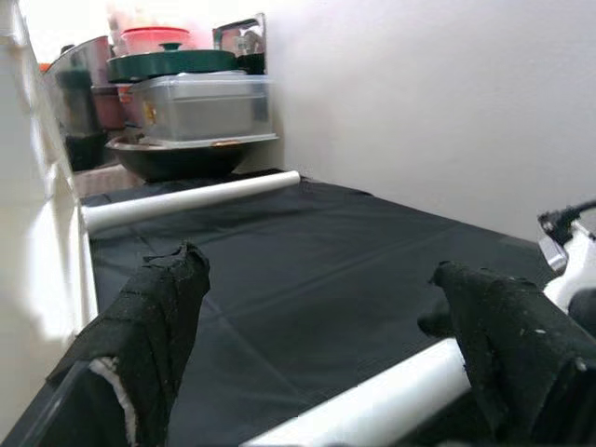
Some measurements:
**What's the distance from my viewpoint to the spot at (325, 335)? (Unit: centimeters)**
33.7 cm

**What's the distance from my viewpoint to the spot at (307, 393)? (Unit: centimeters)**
27.1 cm

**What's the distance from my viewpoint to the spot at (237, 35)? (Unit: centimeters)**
103.1 cm

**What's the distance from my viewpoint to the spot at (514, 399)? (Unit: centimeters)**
7.0 cm

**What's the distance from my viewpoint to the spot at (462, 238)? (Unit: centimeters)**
56.4 cm

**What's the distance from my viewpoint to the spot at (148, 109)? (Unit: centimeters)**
94.2 cm

